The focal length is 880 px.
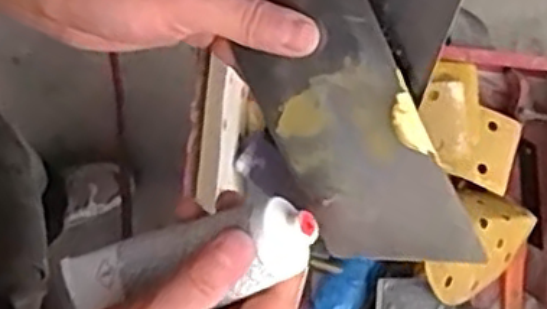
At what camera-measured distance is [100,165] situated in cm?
138.6

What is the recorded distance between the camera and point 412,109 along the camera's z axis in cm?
36.5

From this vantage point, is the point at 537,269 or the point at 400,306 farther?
the point at 537,269

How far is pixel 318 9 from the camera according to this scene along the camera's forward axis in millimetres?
379

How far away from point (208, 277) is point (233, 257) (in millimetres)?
13

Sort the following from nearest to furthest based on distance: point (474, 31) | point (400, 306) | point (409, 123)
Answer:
point (409, 123) → point (400, 306) → point (474, 31)

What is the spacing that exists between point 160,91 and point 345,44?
1.107 metres

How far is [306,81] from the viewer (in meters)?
0.389

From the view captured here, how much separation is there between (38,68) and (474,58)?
0.907m

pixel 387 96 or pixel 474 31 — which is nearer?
pixel 387 96

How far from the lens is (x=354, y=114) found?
38.2 centimetres

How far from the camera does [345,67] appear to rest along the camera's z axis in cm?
37.8

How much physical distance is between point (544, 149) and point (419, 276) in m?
0.197

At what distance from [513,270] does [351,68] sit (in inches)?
18.46

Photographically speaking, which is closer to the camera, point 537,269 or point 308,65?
point 308,65

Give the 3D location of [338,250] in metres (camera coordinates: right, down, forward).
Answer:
(0.030, 0.044, 0.405)

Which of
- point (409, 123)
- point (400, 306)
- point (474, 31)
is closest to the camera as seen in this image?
point (409, 123)

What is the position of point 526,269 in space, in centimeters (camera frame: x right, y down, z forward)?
(22.9, 10.4, 79.6)

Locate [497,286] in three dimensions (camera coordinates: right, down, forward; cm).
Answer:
(20.0, 11.8, 78.5)

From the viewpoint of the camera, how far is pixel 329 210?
15.89 inches

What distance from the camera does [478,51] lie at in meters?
0.775

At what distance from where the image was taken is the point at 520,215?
2.466ft

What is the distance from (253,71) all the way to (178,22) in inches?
2.08
